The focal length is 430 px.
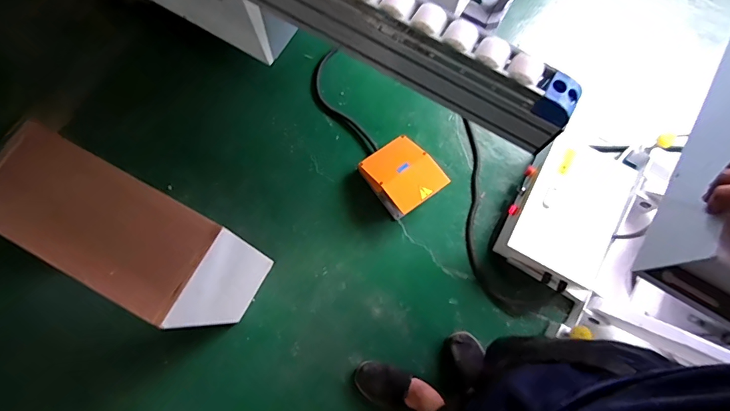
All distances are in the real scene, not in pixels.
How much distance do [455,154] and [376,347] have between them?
62.2 centimetres

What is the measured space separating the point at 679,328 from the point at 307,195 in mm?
1020

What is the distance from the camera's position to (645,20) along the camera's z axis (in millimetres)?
1384

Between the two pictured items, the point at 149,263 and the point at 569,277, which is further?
the point at 569,277

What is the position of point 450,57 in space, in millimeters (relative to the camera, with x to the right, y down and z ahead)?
(93, -160, 470)

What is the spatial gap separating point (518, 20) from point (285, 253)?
107.6 cm

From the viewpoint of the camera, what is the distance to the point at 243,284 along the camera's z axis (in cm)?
120.2

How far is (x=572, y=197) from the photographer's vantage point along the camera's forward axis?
119.4cm

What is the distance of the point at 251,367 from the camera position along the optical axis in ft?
3.92

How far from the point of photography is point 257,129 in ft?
4.24

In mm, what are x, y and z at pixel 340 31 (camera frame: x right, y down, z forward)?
(-30, -218, 542)

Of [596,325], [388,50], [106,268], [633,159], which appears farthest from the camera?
[633,159]

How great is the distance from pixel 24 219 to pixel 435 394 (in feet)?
3.15

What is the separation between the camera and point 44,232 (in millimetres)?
752

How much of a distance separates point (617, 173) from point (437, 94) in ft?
2.92

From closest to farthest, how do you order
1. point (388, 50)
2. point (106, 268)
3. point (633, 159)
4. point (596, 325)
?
1. point (388, 50)
2. point (106, 268)
3. point (596, 325)
4. point (633, 159)

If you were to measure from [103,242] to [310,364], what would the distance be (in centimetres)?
65.8

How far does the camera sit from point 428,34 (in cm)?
46.0

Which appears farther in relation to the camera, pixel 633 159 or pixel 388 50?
pixel 633 159

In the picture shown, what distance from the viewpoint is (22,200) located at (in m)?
0.76

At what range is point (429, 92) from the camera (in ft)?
1.81

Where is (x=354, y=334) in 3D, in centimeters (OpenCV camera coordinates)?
(-2.9, 36.6, 123.3)

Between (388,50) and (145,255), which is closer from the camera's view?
(388,50)
